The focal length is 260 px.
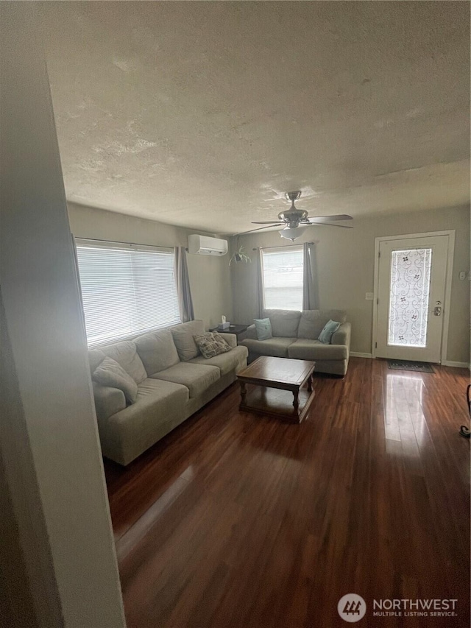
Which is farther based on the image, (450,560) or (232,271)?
(232,271)

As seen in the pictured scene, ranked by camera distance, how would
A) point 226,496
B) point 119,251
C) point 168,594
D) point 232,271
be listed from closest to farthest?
point 168,594 → point 226,496 → point 119,251 → point 232,271

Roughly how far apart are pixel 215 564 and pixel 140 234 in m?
3.55

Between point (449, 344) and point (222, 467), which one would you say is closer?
point (222, 467)

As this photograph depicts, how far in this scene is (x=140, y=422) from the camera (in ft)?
7.32

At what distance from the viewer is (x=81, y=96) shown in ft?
3.84

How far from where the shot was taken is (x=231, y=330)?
4.84m

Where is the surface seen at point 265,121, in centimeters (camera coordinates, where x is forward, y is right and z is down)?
(142, 16, -107)

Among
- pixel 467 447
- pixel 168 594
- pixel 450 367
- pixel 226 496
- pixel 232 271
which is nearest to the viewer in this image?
pixel 168 594

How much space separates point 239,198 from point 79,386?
104 inches

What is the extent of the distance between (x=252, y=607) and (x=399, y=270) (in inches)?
176

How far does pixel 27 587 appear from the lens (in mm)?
634

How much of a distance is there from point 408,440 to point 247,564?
1.84 metres

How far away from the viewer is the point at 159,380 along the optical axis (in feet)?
9.77

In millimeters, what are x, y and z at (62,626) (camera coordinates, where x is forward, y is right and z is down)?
(639, -430, 776)

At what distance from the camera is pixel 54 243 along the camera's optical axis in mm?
570

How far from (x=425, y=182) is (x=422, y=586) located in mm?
3136

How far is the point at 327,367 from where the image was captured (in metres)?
3.93

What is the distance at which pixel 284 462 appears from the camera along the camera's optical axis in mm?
2209

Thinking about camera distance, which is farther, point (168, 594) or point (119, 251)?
point (119, 251)

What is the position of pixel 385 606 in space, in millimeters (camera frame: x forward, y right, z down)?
(1262, 734, 1432)

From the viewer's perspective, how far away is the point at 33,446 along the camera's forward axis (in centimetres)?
55

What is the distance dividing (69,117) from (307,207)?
2.74m
